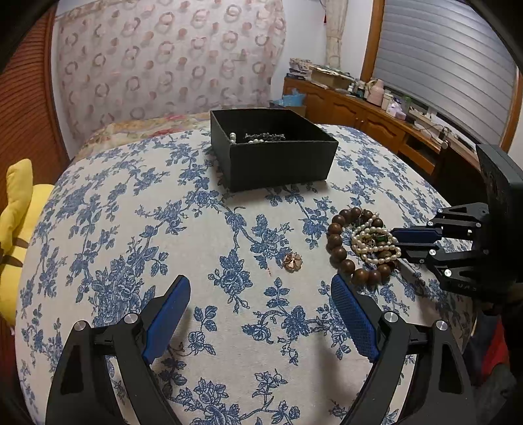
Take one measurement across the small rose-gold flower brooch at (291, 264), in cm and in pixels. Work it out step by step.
Actual span ≈ 1.7 cm
Edges: (289, 272), (295, 252)
Span in the image = √((295 - 289)² + (272 - 252)²) = 21 px
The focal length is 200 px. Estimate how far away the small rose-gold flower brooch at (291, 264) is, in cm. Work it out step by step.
Depth = focal length · actual span / span in the image = 200 · 1.7 / 21 = 16.2 cm
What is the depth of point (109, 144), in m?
0.799
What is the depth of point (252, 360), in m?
0.104
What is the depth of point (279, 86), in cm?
192.1
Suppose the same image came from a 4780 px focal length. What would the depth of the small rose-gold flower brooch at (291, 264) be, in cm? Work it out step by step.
Depth = focal length · actual span / span in the image = 4780 · 1.7 / 21 = 387.0 cm
